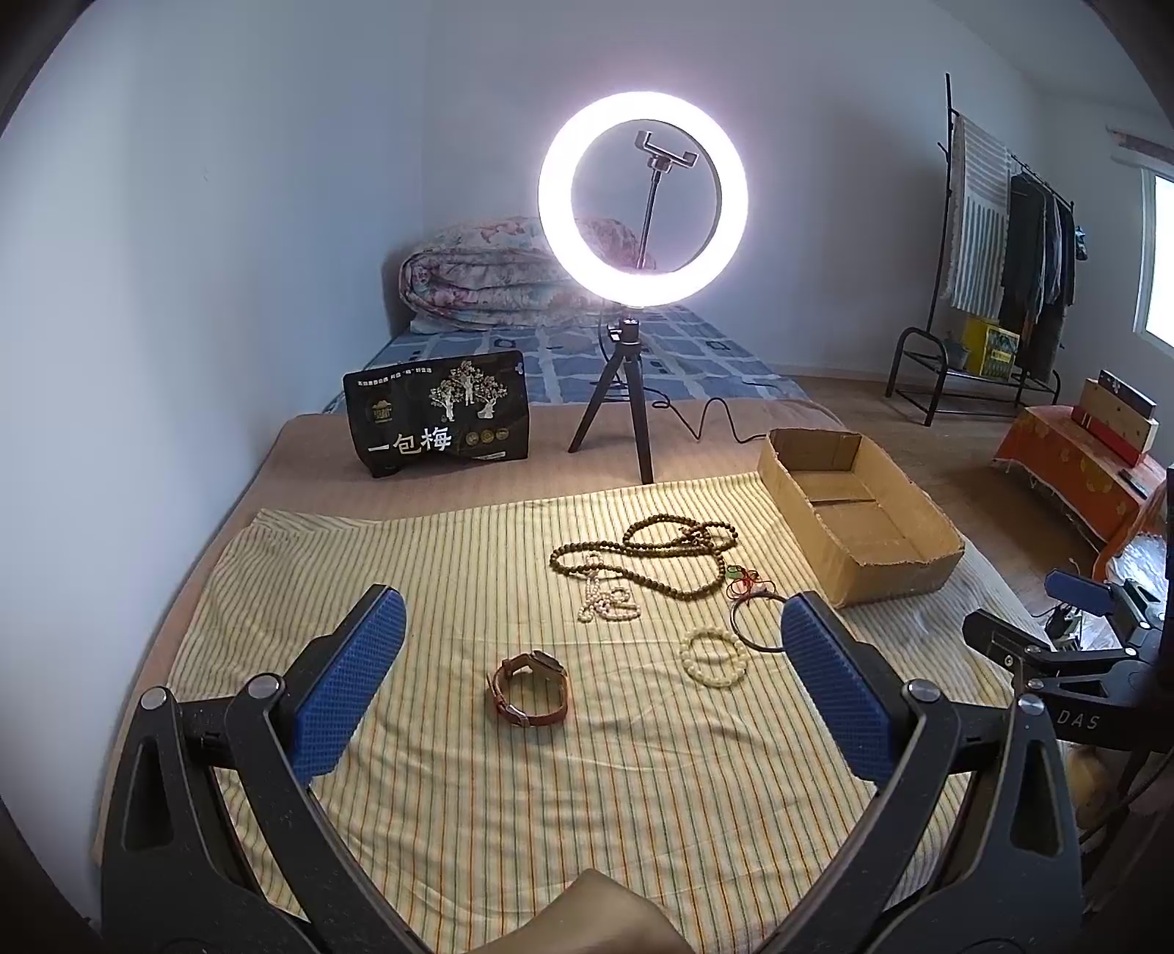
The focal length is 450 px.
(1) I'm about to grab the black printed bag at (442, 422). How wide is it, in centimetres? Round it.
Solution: It's about 12 centimetres across.
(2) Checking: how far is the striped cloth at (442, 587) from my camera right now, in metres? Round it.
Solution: It's roughly 0.40 metres from the lens.
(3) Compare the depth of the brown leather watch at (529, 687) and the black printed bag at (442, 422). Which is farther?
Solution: The black printed bag is the farther one.
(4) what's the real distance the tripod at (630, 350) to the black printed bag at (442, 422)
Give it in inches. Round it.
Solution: I'd say 10 inches.
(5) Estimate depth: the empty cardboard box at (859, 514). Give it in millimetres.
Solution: Roughly 499 millimetres from the viewpoint.
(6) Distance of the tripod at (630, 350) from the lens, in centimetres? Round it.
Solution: Roughly 54 centimetres.
